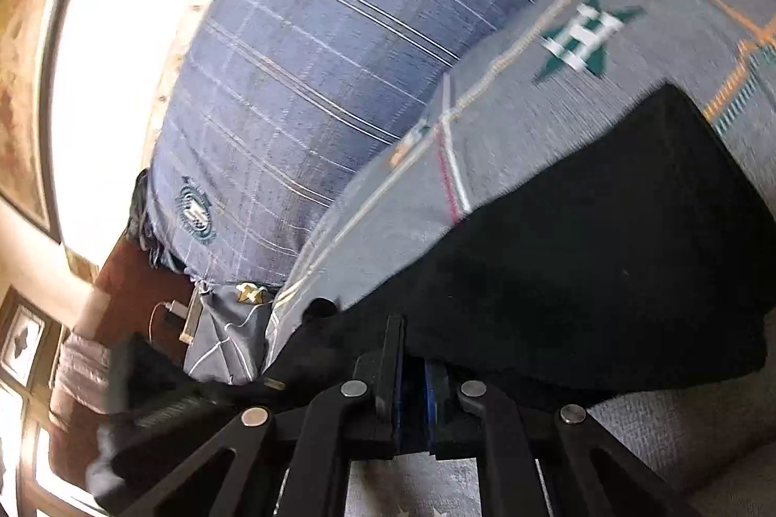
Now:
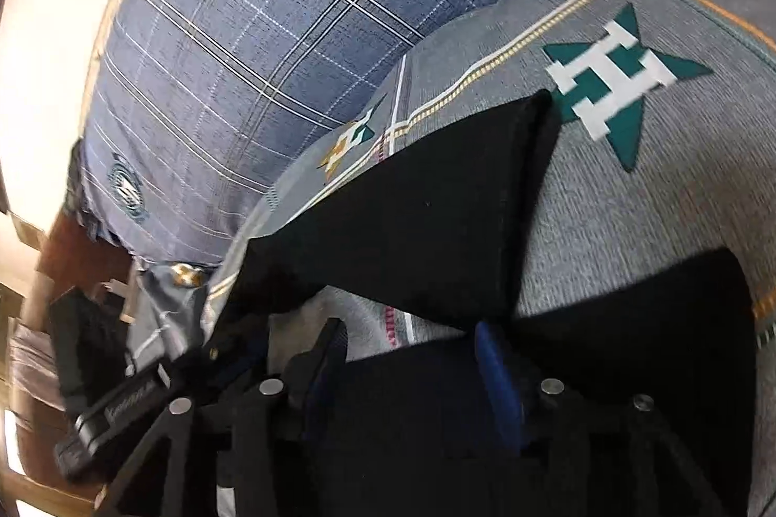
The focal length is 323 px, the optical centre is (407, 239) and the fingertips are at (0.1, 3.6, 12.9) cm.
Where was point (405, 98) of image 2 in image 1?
[452, 98]
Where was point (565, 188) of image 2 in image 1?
[565, 100]
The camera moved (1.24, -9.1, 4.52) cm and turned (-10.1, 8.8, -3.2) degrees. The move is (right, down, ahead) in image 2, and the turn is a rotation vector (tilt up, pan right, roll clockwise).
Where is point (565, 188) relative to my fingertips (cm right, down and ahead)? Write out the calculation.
Same point in image 1: (565, 100)
Lens distortion: too large to triangulate
Depth by eye ≈ 12.2 cm
Right of the camera ≈ 6.6 cm
Down from the camera ≈ -2.1 cm
From the fingertips = (right, down, depth) - fingertips = (6.6, -2.1, 12.2) - (0.1, 3.6, 12.9) = (6.5, -5.7, -0.7) cm
Is that point where the fingertips would close? no
